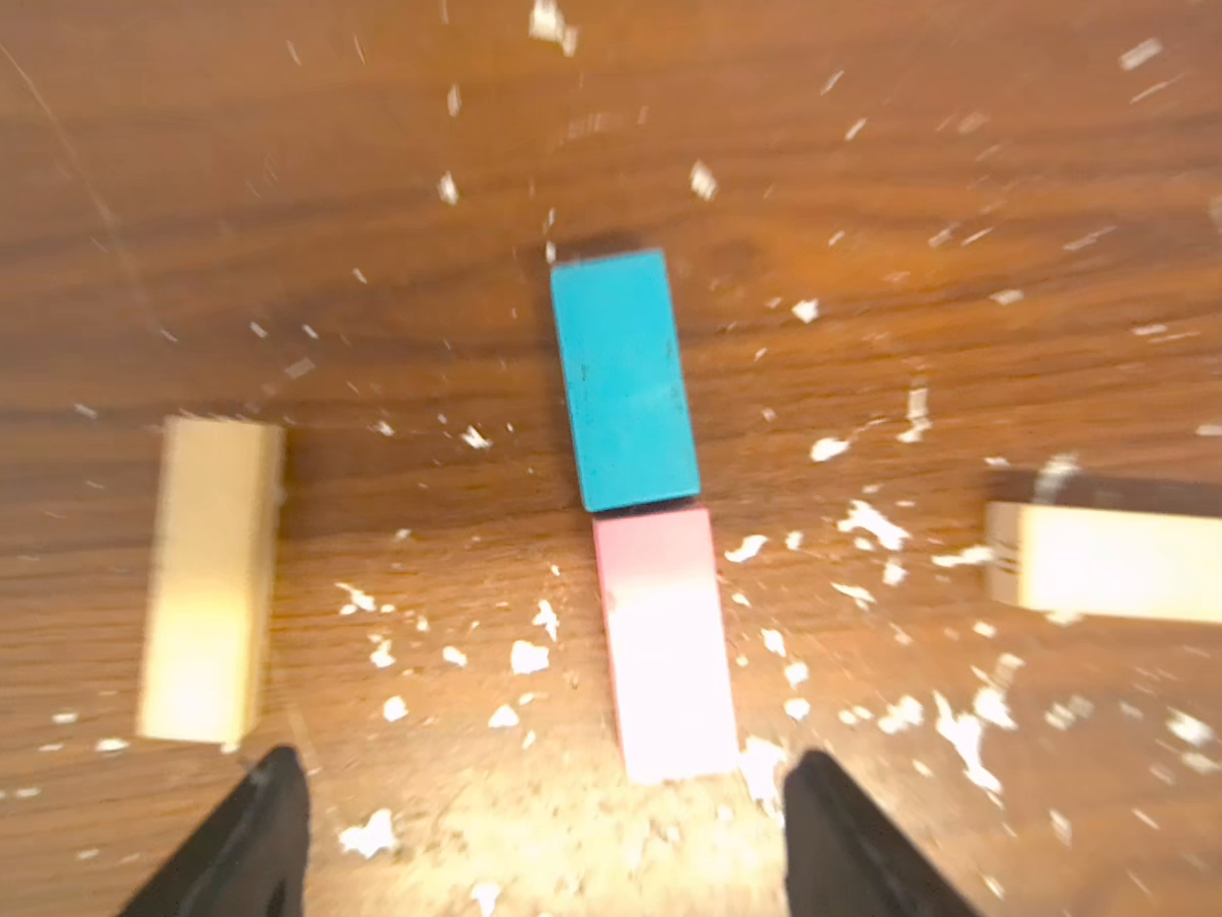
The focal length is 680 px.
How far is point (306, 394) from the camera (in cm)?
18.6
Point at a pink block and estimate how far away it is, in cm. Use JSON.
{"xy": [654, 550], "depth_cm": 16.9}
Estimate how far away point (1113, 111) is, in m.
0.194
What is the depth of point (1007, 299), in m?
0.190
